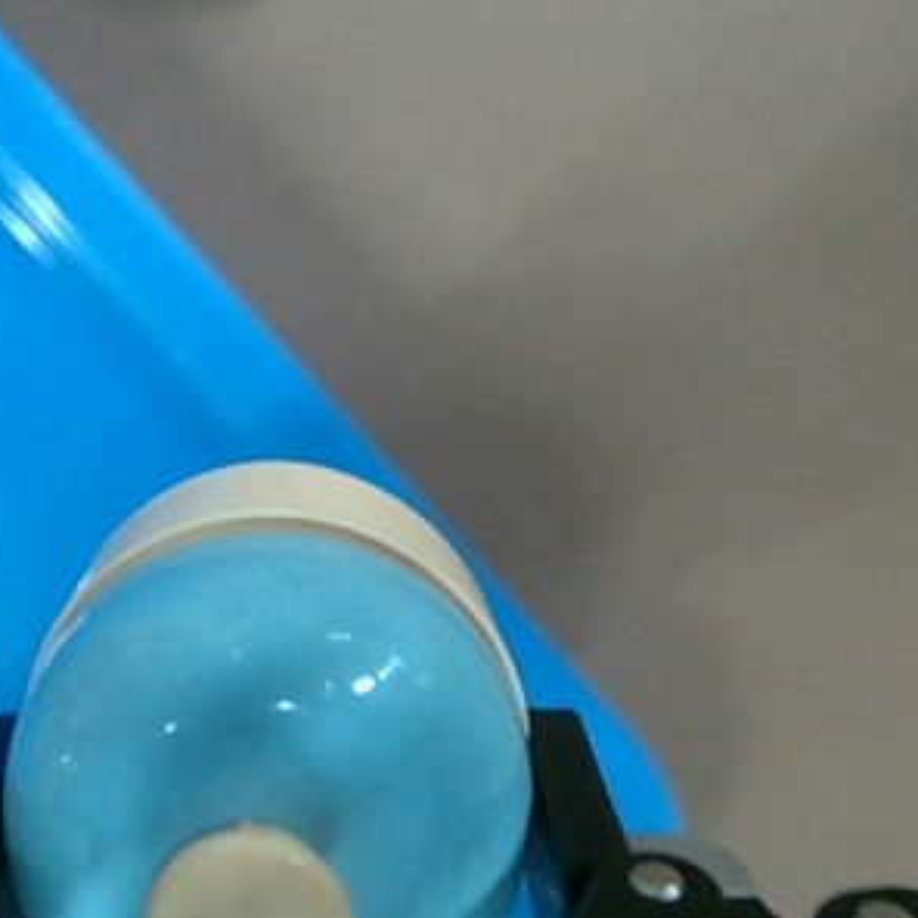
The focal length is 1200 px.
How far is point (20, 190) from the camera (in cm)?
17.3
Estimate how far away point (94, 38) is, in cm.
20.3
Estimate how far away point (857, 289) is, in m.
0.207
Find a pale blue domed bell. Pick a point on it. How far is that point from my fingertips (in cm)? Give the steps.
Where the fingertips would meet: at (278, 761), depth ≈ 16.4 cm
Pale blue domed bell: at (262, 786), depth ≈ 11.8 cm
Ahead = object depth - fingertip depth = 11.8 - 16.4 = -4.6 cm
Right of the fingertips ≈ 0.1 cm
Down from the fingertips ≈ -1.4 cm
Distance = √(ahead² + right² + down²) = √((-4.6)² + 0.1² + (-1.4)²) = 4.8 cm
